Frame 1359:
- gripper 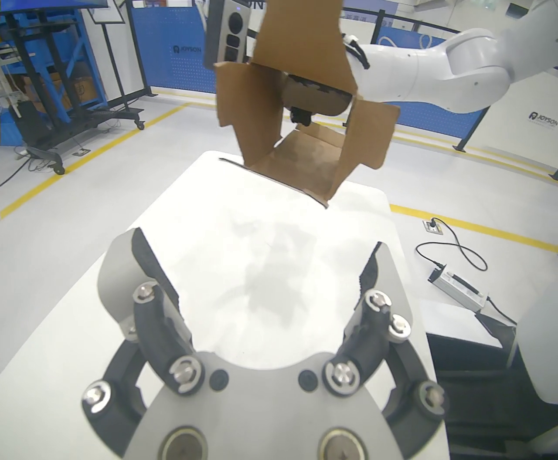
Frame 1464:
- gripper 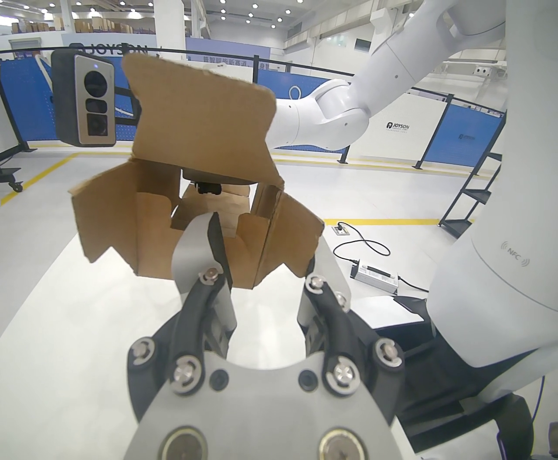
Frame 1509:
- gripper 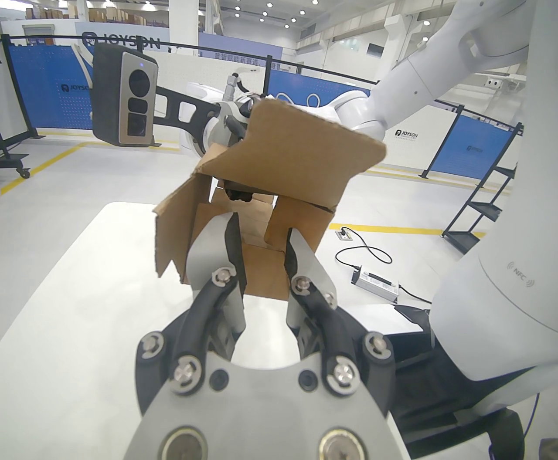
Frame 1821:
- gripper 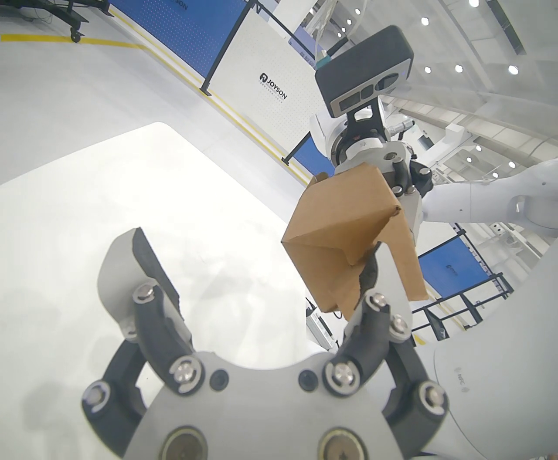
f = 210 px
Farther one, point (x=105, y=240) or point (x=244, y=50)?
Point (x=244, y=50)
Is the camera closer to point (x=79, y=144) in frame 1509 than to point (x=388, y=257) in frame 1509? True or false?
False
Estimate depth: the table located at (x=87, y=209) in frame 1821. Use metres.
Approximately 0.32 m
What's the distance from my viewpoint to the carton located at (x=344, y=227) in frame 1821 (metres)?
Approximately 0.13 m
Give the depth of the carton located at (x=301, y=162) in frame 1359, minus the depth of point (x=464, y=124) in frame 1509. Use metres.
-2.67 m
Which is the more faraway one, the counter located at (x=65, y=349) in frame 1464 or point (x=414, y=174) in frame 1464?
Point (x=414, y=174) in frame 1464
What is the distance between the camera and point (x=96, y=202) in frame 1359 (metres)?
Approximately 1.36 m
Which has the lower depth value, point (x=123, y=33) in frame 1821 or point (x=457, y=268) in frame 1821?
Point (x=123, y=33) in frame 1821
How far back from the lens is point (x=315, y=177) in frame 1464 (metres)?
Approximately 2.65 m
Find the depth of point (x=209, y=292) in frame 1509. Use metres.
Approximately 0.08 m
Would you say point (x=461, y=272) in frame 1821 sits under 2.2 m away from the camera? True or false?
False
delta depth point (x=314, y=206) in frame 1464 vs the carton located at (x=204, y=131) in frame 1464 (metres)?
Approximately 1.99 m
